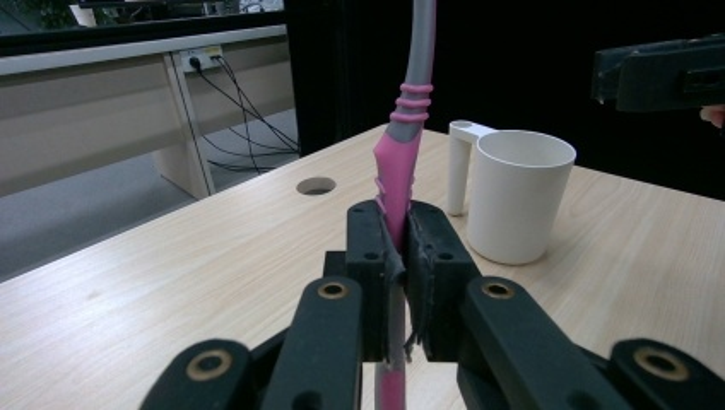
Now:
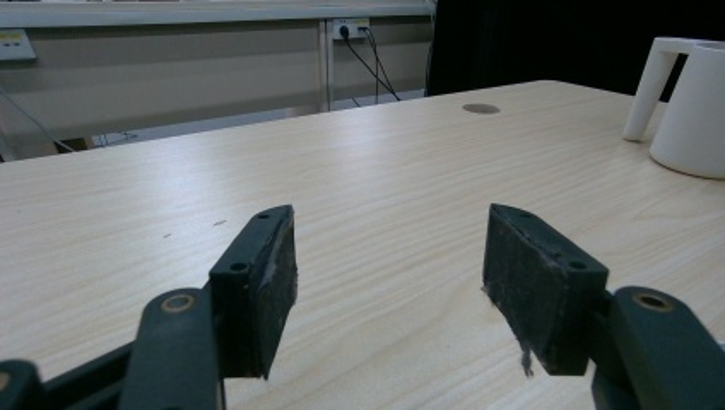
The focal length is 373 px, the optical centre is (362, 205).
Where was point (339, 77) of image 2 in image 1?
[200, 111]
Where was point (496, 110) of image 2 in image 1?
[332, 185]
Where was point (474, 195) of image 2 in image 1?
hidden
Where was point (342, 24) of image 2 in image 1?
[191, 55]
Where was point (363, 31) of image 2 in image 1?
[216, 60]
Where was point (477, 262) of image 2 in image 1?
out of view
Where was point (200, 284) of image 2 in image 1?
out of view
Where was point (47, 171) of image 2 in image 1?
out of view
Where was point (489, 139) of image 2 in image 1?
[317, 242]
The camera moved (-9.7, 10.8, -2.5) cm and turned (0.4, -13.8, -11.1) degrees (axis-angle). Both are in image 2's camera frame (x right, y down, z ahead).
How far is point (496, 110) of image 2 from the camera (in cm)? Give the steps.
Same point in image 1: (332, 185)
Lens distortion: small
With the camera's turn undone = (332, 185) rotated by (-0.4, 13.8, 11.1) degrees = (426, 191)
Disparity in y = 191 − 110 = 81 px
Pixels from centre = 191 − 205 = -14 px
Depth = (focal length × move down − pixels from centre × move ahead) ÷ disparity = (373 × 10.8 − (-14) × (-2.5)) ÷ 81 = (4028.4 − 35) ÷ 81 = 3993.4 ÷ 81 = 49.3 cm
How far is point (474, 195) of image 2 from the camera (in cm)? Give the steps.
Same point in image 1: hidden, so can't triangulate
Estimated depth ≈ 28.4 cm
